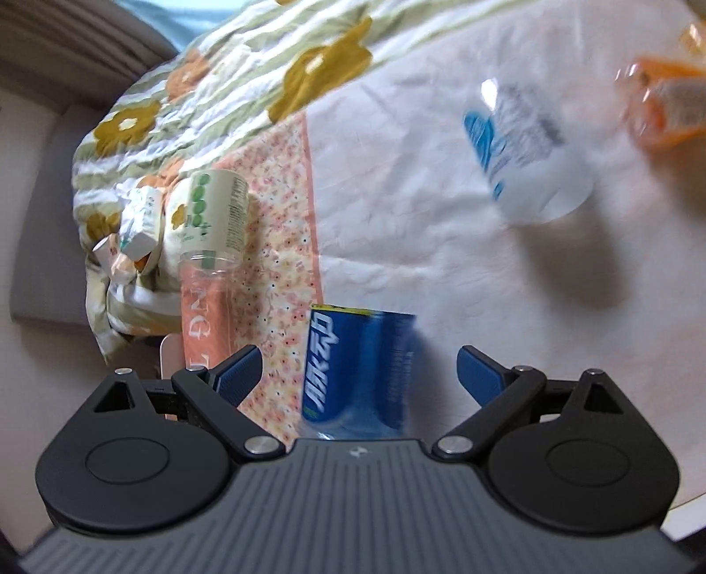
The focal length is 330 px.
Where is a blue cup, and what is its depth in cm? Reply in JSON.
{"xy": [359, 366], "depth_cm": 15.5}
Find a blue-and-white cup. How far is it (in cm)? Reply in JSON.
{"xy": [524, 159], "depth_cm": 13.7}
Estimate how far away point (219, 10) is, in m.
1.046
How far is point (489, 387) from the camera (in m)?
0.102
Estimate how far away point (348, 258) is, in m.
0.247
